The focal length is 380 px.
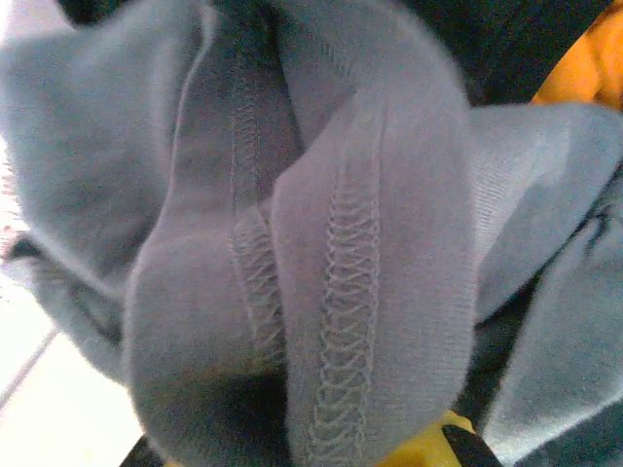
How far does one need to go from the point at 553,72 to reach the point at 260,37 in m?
0.12

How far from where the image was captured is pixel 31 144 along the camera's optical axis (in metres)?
0.12

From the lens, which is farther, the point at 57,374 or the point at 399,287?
the point at 57,374

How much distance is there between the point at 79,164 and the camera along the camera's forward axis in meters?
0.12

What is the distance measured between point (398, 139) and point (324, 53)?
3.0cm

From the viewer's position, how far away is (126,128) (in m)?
0.12

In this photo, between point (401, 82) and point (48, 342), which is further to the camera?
point (48, 342)

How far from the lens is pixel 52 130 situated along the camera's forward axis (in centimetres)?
12.2

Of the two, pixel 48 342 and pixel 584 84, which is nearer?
pixel 584 84

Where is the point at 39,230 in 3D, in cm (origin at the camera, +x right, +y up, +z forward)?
(-8.4, 0.2, 11.6)

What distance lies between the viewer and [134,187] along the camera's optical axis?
0.12 meters

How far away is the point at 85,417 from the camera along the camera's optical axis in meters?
0.30

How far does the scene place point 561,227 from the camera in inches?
4.88

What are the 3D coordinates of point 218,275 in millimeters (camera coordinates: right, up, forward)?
(-17, -7, 71)

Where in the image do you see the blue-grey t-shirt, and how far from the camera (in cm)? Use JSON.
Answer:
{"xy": [321, 244], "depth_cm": 6.5}

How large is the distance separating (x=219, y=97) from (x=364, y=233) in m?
0.06

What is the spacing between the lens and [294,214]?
69 mm
